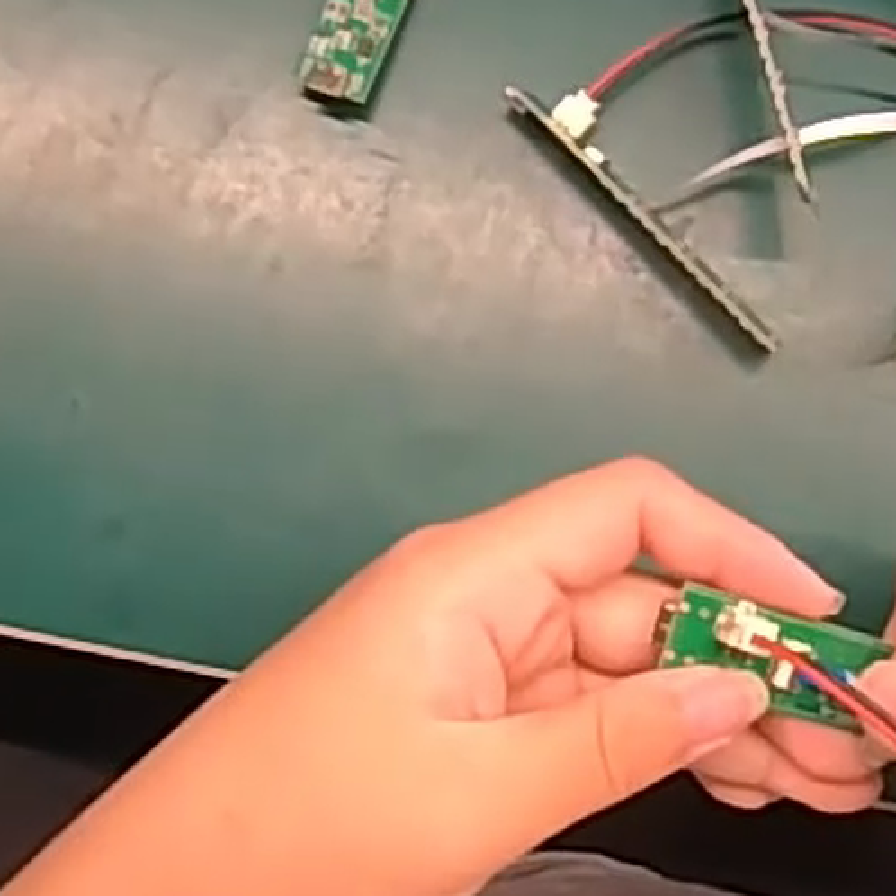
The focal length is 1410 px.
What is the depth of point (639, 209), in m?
0.320
